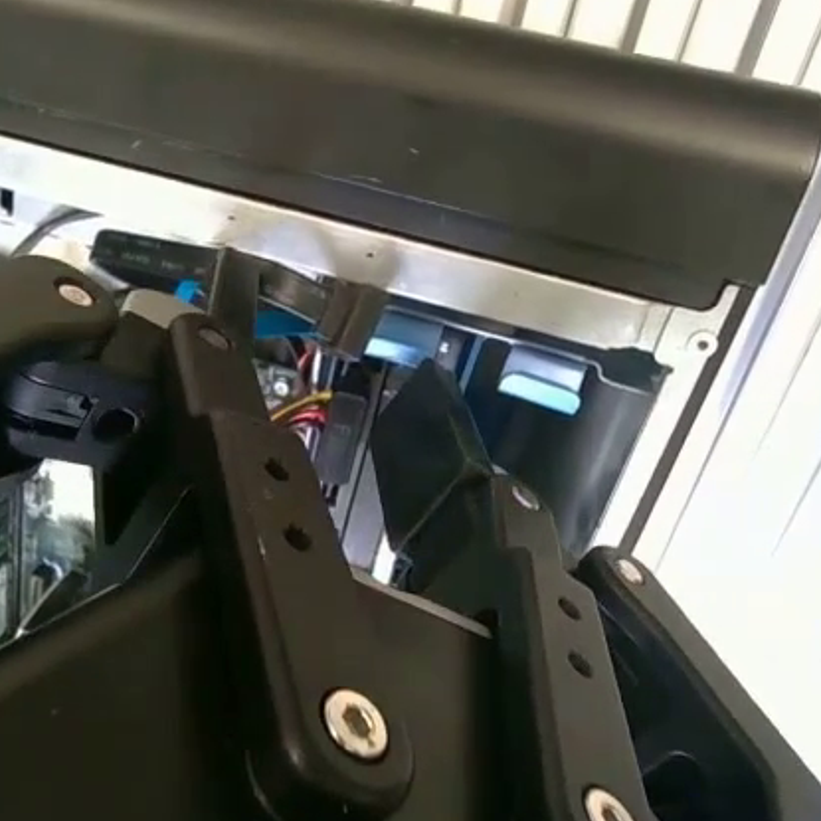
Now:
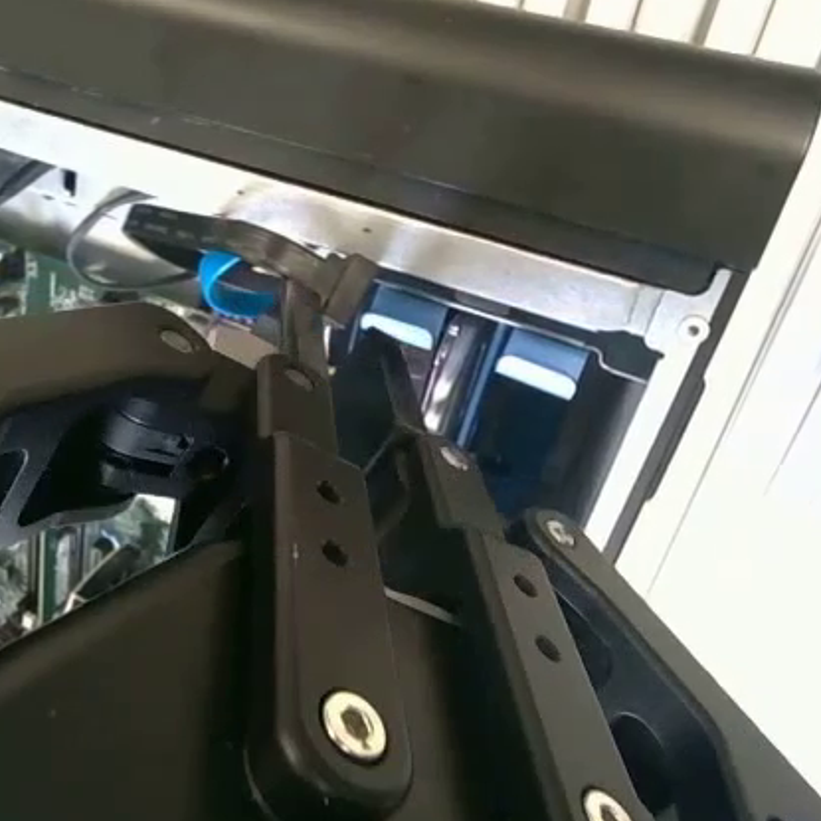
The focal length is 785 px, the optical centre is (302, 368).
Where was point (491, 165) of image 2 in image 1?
[502, 187]
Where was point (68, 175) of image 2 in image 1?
[4, 193]
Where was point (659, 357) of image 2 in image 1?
[668, 371]
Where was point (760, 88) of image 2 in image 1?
[763, 109]
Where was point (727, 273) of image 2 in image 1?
[734, 289]
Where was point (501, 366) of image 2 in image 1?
[504, 385]
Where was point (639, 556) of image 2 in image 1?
hidden
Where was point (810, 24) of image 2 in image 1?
[729, 32]
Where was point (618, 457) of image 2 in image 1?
[625, 470]
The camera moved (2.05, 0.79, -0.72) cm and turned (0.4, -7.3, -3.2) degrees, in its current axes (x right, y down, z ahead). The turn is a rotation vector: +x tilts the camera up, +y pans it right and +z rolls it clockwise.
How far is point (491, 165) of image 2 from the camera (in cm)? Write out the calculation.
In image 1: (502, 187)
Lens distortion: small
With the camera's turn undone = (502, 187) rotated by (-0.4, 7.3, 3.2) degrees = (623, 200)
Disparity in x = 623 − 491 = 132 px
Pixels from centre = 623 − 302 = 321 px
Depth = (focal length × move right − pixels from centre × move ahead) ÷ disparity = (785 × 2.05 − 321 × (-0.72)) ÷ 132 = (1609.25 − (-231.12)) ÷ 132 = 1840.37 ÷ 132 = 13.9 cm
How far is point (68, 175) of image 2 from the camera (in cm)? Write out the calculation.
In image 1: (4, 193)
Lens distortion: small
With the camera's turn undone = (4, 193) rotated by (-0.4, 7.3, 3.2) degrees = (124, 192)
Disparity in x = 124 − 68 = 56 px
Pixels from centre = 124 − 302 = -178 px
Depth = (focal length × move right − pixels from centre × move ahead) ÷ disparity = (785 × 2.05 − (-178) × (-0.72)) ÷ 56 = (1609.25 − 128.16) ÷ 56 = 1481.09 ÷ 56 = 26.4 cm
